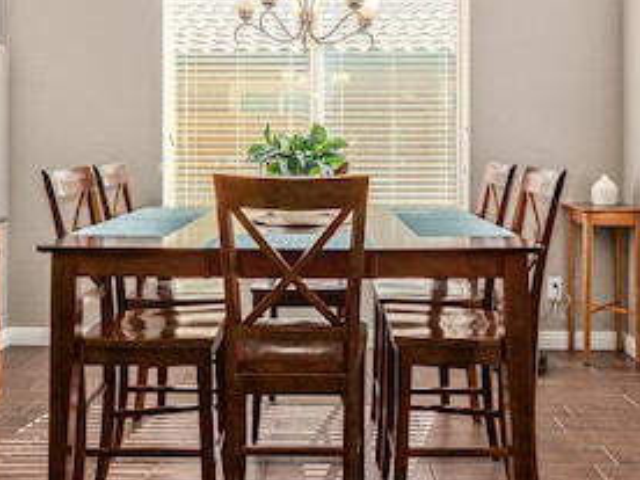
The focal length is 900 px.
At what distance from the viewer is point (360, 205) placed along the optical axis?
7.22 ft

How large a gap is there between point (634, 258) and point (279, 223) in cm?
229

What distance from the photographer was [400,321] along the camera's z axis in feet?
9.30

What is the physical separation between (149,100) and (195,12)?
0.55m

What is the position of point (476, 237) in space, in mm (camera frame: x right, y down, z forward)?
(462, -11, 2672)

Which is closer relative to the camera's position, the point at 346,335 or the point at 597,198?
the point at 346,335

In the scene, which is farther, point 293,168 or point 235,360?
point 293,168

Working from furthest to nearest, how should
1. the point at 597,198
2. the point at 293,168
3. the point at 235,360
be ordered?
the point at 597,198, the point at 293,168, the point at 235,360

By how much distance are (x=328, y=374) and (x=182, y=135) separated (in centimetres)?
284

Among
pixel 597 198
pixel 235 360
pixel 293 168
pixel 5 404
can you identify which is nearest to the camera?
pixel 235 360

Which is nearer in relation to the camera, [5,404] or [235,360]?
[235,360]

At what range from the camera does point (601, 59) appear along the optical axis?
4.77 m

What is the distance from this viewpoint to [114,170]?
362cm

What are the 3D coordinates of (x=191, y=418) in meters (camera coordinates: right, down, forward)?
(-0.52, 0.71, 3.72)

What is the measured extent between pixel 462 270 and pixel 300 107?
2.63 metres

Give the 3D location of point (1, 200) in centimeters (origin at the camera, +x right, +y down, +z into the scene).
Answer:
(-171, -22, 480)

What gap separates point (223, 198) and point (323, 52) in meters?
2.81

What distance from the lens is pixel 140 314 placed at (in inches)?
115

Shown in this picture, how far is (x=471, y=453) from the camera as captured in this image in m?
2.50

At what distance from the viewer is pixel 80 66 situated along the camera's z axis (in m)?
4.80

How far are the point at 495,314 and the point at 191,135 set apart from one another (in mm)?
2434

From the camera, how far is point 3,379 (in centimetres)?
425

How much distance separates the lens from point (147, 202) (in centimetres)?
490
